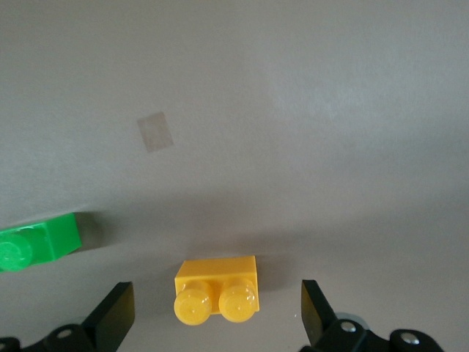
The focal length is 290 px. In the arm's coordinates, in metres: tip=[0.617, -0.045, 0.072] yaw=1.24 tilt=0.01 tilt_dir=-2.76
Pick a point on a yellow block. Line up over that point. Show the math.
Yellow block: at (217, 292)
Spot straight below the gripper: (225, 243)
Gap right in the image ≈ -0.005 m
Gap up in the image ≈ -0.027 m
Image right, in the arm's axes = (cos(yaw), sin(yaw)) = (cos(1.24), sin(1.24)) = (0.325, 0.946)
Image up, in the arm's axes = (-sin(yaw), cos(yaw)) = (-0.946, 0.325)
Move = gap right × image right + gap up × image up = -0.005 × (0.325, 0.946) + (-0.027) × (-0.946, 0.325) = (0.024, -0.014) m
Target = tip + move = (0.617, -0.045) + (0.024, -0.014) = (0.641, -0.059) m
Length of the move = √(0.024² + (-0.014)²) = 0.028 m
Lined up before moving (within 0.02 m)? 0.028 ≥ 0.02, so no
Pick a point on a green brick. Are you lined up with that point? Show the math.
Green brick: at (38, 242)
Spot straight below the gripper: (225, 243)
Gap right in the image ≈ -0.132 m
Gap up in the image ≈ 0.016 m
Image right, in the arm's axes = (cos(yaw), sin(yaw)) = (cos(1.24), sin(1.24)) = (0.325, 0.946)
Image up, in the arm's axes = (-sin(yaw), cos(yaw)) = (-0.946, 0.325)
Move = gap right × image right + gap up × image up = -0.132 × (0.325, 0.946) + 0.016 × (-0.946, 0.325) = (-0.058, -0.120) m
Target = tip + move = (0.617, -0.045) + (-0.058, -0.120) = (0.559, -0.165) m
Length of the move = √((-0.058)² + (-0.120)²) = 0.133 m
Lined up (within 0.02 m)? 0.133 ≥ 0.02, so no
